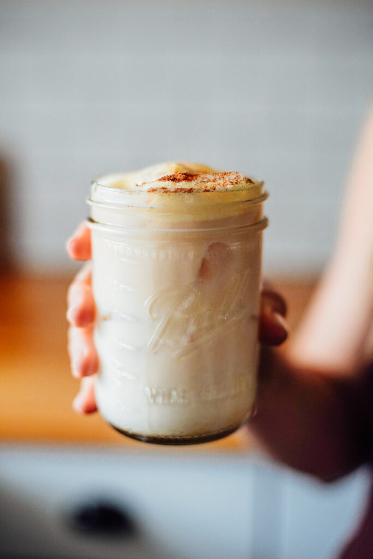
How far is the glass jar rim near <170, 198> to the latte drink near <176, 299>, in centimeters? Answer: approx. 4.9 cm
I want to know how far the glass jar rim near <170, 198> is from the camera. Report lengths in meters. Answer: approx. 0.373 m
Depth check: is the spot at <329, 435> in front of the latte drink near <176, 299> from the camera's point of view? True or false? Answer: false
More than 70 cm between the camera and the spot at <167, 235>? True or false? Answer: false
